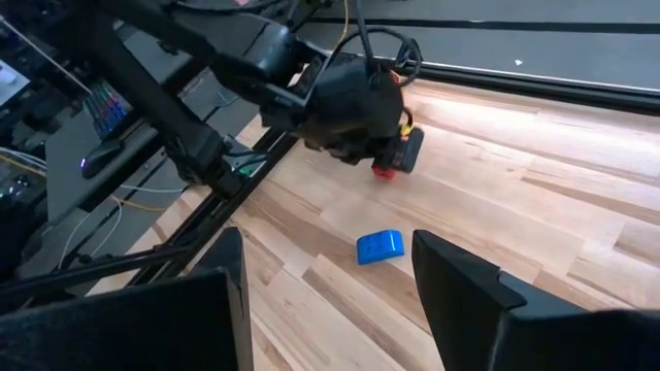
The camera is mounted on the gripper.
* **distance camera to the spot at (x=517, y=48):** 71 inches
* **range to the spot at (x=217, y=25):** 12 inches
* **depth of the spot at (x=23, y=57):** 96 inches
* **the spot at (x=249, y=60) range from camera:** 12 inches
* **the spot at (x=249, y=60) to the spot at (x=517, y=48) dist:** 77 inches
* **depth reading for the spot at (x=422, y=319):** 15 inches
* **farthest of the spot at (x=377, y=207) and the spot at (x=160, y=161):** the spot at (x=160, y=161)
